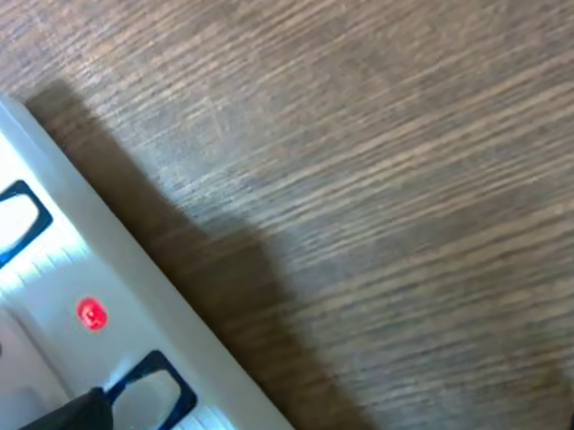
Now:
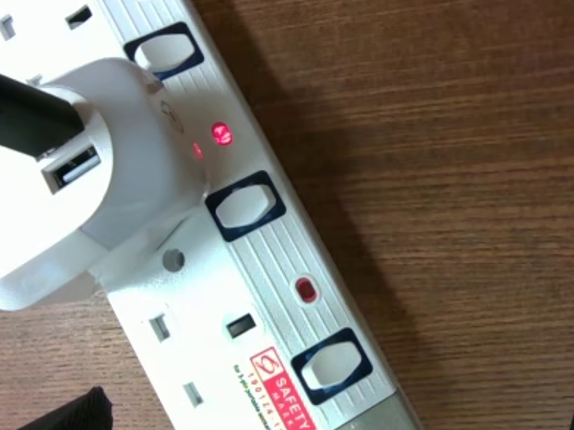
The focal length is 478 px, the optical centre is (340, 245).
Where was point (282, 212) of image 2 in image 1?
[192, 403]
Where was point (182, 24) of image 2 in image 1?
[20, 182]
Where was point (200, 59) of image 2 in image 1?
[48, 220]
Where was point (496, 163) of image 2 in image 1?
[475, 234]
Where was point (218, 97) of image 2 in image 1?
[77, 264]
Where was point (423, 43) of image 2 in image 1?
[326, 99]
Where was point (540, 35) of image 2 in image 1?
[482, 35]
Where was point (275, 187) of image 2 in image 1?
[176, 369]
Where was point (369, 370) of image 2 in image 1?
out of view
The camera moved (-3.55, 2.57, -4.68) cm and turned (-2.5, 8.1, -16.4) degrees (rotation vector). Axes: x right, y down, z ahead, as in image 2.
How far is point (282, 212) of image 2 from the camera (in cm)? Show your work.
Match in image 1: (192, 403)
Lens distortion: small
With the camera's turn undone = (192, 403) rotated by (2.5, -8.1, 16.4) degrees = (78, 329)
Parallax in x = 78 - 282 = -204 px
Pixels from centre = 78 - 340 = -262 px
Depth = (focal length · move right - pixels from centre · move ahead) / parallax = (478 · (-3.55) - (-262) · (-4.68)) / (-204) = (-1696.9 - 1226.16) / (-204) = -2923.06 / (-204) = 14.3 cm
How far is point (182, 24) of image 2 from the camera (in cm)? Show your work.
Match in image 1: (20, 182)
Lens distortion: small
With the camera's turn undone = (20, 182) rotated by (2.5, -8.1, 16.4) degrees = (-53, 43)
Parallax in x = -53 - 182 = -235 px
Pixels from centre = -53 - 340 = -393 px
Depth = (focal length · move right - pixels from centre · move ahead) / parallax = (478 · (-3.55) - (-393) · (-4.68)) / (-235) = (-1696.9 - 1839.24) / (-235) = -3536.14 / (-235) = 15.0 cm
